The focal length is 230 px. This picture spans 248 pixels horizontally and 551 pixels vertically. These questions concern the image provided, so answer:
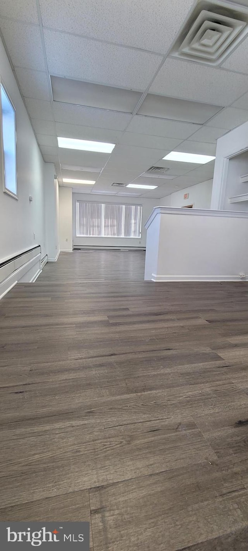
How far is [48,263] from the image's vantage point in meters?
6.32

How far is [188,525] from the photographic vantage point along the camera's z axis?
60cm

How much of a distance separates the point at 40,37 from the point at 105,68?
67cm

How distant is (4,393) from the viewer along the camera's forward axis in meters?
1.04

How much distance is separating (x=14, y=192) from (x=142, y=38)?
1.99m

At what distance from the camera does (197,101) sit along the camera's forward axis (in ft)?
9.98

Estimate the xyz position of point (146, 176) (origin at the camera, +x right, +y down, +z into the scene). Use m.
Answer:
(0.70, -3.09, 7.12)

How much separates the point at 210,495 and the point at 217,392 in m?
0.49

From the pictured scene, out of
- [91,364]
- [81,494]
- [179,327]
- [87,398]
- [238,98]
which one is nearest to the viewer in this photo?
[81,494]

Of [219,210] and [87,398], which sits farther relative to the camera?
[219,210]

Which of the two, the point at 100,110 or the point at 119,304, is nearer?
the point at 119,304

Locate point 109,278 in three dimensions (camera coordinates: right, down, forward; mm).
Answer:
(-268, 57, 4188)

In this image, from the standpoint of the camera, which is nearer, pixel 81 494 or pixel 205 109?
pixel 81 494

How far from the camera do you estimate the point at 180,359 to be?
1.37 metres

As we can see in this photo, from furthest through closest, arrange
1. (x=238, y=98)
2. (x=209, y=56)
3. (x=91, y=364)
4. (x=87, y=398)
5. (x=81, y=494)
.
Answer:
(x=238, y=98) → (x=209, y=56) → (x=91, y=364) → (x=87, y=398) → (x=81, y=494)

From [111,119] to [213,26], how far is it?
1892 mm

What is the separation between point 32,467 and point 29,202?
12.4 ft

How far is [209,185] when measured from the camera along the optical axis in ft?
23.2

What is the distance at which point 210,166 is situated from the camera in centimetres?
576

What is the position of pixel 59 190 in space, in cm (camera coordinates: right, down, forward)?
(-265, -348, 928)

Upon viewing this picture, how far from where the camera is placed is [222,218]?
141 inches

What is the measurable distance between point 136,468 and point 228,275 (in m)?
3.55

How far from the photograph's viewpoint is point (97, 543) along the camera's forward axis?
0.55 meters
